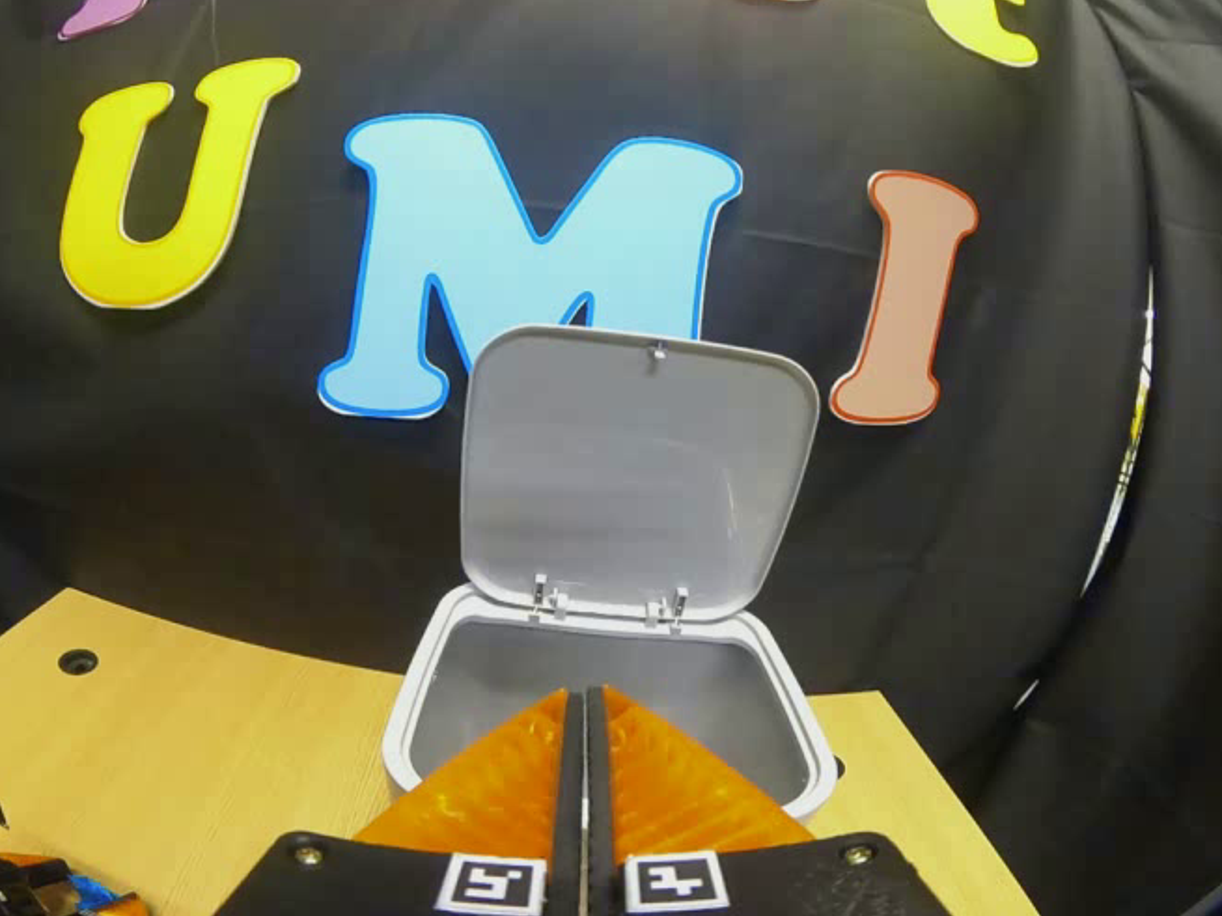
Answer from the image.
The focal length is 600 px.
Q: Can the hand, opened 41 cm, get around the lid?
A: yes
